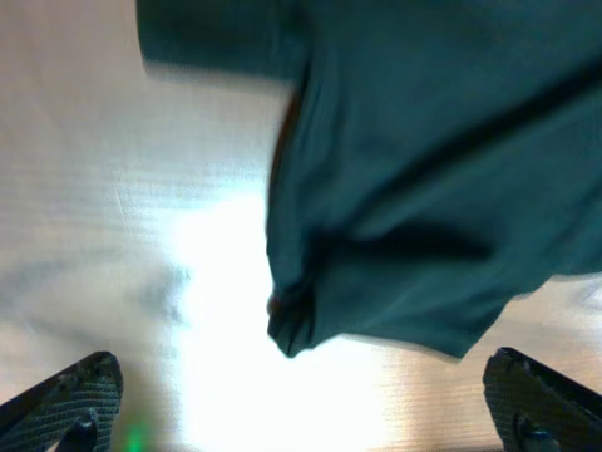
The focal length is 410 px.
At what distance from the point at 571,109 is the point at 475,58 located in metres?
0.073

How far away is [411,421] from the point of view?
1.066 ft

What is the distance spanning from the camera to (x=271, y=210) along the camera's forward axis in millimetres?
237

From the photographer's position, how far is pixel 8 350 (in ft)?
0.817

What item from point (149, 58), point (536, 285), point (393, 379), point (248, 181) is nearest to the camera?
point (149, 58)

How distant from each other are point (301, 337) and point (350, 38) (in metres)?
0.170

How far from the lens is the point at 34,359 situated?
0.254 metres

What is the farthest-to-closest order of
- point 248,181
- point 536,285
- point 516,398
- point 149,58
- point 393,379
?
point 393,379
point 536,285
point 248,181
point 149,58
point 516,398

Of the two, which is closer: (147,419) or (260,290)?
(260,290)

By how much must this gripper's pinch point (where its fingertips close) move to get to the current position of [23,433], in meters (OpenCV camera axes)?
(-0.043, -0.001, -0.032)

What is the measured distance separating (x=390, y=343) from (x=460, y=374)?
0.071 meters

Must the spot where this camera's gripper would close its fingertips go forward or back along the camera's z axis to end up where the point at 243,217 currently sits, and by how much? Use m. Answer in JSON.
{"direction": "forward", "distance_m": 0.144}

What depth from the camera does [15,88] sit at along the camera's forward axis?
0.197 meters

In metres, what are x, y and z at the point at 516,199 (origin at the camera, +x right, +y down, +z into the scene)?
(0.137, -0.017, 0.256)

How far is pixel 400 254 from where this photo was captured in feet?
0.780

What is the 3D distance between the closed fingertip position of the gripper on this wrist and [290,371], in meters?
0.204

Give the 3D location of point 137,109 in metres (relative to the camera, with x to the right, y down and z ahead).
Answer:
(-0.084, -0.059, 0.208)

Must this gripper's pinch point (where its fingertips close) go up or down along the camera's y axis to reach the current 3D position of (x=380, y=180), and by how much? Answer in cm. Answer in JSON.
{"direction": "up", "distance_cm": 6.0}

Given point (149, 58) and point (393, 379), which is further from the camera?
point (393, 379)

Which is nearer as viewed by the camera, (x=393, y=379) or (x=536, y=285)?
(x=536, y=285)

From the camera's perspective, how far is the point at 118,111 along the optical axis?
0.207 metres

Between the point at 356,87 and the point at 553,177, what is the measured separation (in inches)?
5.62

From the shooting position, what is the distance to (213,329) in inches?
10.43

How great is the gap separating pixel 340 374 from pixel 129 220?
18.0 cm

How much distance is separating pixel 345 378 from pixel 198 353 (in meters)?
0.107

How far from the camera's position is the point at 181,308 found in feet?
0.840

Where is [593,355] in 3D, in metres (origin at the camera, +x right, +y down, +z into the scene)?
(0.240, 0.106, 0.328)
